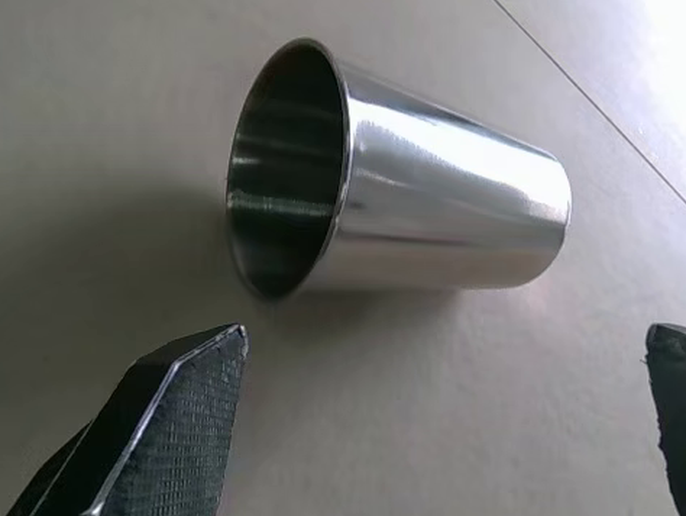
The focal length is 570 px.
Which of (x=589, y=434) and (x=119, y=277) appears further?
(x=589, y=434)

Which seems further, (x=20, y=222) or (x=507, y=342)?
(x=507, y=342)

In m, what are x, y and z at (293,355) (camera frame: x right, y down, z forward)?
(-0.012, 0.024, 0.142)

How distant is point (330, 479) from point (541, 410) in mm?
76

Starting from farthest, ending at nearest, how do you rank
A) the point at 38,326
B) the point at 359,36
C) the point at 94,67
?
the point at 359,36 > the point at 94,67 > the point at 38,326

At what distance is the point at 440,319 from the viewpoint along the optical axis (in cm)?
17.2

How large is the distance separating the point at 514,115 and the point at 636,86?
0.415 feet

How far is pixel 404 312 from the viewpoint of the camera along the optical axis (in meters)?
0.167

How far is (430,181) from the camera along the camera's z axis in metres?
0.134

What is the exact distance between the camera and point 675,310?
233 mm

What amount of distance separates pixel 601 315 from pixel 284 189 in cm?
12.9

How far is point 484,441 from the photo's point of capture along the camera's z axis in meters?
0.157

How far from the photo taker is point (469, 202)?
14.4 cm

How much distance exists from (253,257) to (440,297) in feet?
0.200

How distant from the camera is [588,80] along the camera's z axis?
29.7cm

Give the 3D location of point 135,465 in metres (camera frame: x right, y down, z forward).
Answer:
(-0.023, 0.023, 0.063)

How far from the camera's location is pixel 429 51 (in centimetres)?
23.5
